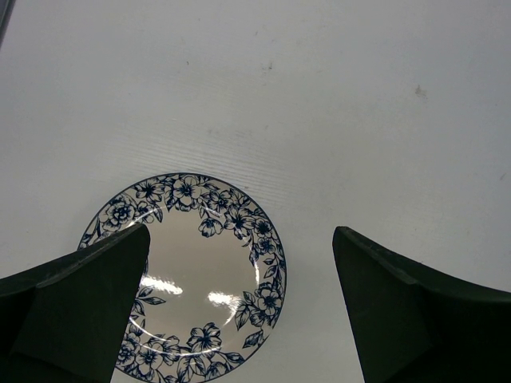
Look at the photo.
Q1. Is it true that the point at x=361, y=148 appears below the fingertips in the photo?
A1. No.

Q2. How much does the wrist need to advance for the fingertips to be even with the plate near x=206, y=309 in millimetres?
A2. 38 millimetres.

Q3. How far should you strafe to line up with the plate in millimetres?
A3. Left 45 millimetres.

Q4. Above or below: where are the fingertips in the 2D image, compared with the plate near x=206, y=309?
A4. Above.

